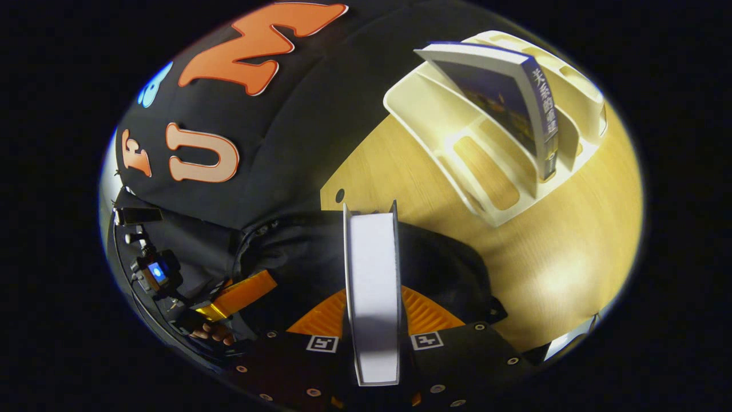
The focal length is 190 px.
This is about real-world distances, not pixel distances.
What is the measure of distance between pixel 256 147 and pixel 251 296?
0.506m

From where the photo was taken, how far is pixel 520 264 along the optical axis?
198 mm

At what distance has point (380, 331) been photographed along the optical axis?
99 mm

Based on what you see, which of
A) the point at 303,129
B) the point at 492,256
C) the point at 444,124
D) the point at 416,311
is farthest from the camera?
the point at 303,129

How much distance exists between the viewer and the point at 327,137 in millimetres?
543

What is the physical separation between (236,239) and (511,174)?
3.554 ft

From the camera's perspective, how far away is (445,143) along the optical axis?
0.330 metres

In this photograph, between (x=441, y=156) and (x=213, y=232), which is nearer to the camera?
(x=441, y=156)

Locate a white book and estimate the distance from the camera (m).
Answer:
(372, 269), 0.117 m

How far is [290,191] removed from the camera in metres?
0.740

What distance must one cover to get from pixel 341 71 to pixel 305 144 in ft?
0.944

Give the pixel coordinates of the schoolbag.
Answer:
(452, 269)

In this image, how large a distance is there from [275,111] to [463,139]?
1.533 feet

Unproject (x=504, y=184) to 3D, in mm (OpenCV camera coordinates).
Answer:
(227, -50, 243)

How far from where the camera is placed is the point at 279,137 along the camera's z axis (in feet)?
1.549

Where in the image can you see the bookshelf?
[474,155]

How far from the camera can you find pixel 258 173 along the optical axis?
0.573 meters

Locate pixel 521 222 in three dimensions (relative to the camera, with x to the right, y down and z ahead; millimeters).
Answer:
(237, 20, 212)

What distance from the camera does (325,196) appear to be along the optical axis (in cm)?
74.2

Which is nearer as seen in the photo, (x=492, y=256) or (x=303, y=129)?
(x=492, y=256)
